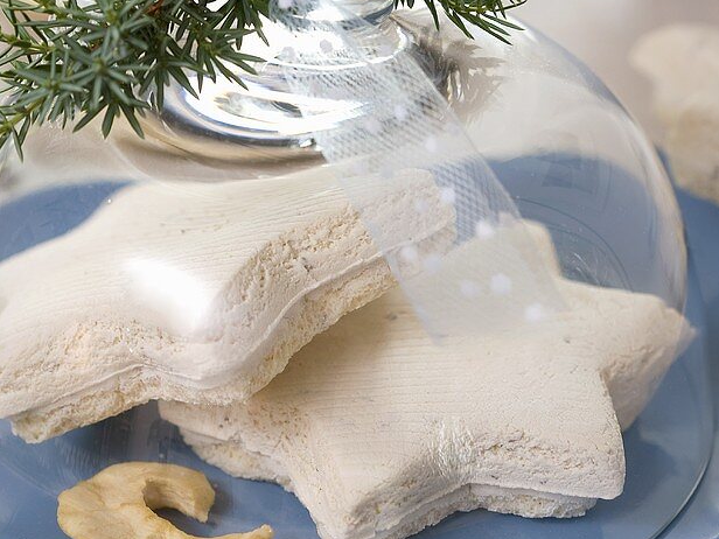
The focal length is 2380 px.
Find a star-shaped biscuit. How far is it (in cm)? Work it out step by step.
Pixel: (449, 412)
Edges: (210, 462), (674, 358)
Span in pixels = sqrt((674 - 210)^2 + (462 - 358)^2) = 476 px
Actual span: about 9.1 cm
Depth = focal length * actual span / span in pixels = 2380 * 9.1 / 476 = 45.5 cm
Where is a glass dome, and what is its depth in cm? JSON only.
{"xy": [329, 343], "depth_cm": 46.3}
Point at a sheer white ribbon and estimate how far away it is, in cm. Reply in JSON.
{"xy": [358, 97], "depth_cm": 45.5}
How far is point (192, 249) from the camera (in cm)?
44.9
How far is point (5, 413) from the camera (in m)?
0.461
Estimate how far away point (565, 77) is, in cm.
48.6
